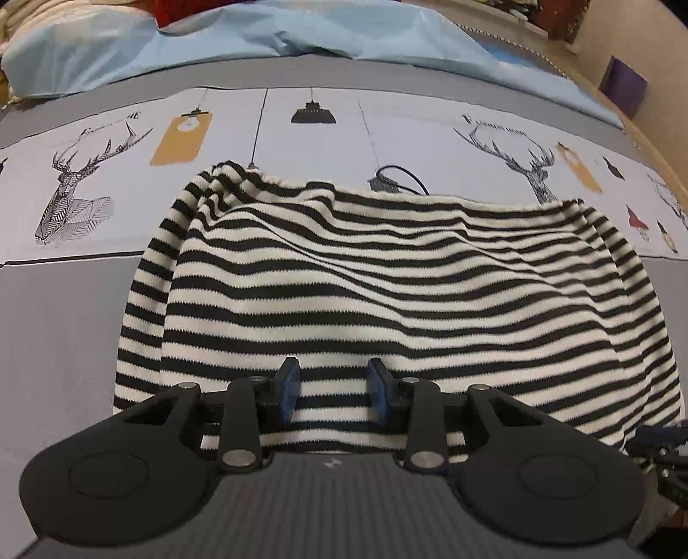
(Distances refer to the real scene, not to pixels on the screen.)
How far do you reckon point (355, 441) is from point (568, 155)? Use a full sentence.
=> A string stretched from point (355, 441) to point (568, 155) would measure 56.8 cm.
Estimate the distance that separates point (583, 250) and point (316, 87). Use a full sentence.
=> Taking depth into account, point (583, 250) and point (316, 87) are 42.1 cm apart.
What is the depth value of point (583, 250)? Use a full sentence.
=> Measured from the camera, point (583, 250) is 23.0 cm away.
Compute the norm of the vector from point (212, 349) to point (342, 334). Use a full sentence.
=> Point (212, 349) and point (342, 334) sit about 6.9 cm from each other.
